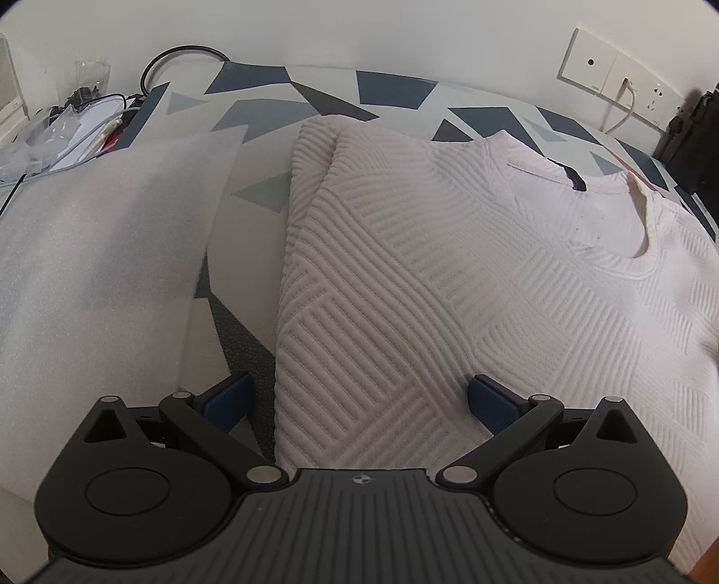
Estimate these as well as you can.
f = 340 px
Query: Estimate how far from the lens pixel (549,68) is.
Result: 0.344 metres
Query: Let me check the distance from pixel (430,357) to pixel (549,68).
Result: 0.482 metres
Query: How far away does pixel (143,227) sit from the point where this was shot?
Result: 0.198 metres
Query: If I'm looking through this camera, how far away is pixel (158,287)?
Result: 0.173 metres
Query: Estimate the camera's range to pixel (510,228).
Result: 0.210 metres
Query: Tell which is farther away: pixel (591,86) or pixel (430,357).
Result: pixel (591,86)
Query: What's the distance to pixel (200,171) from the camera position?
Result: 0.232 metres
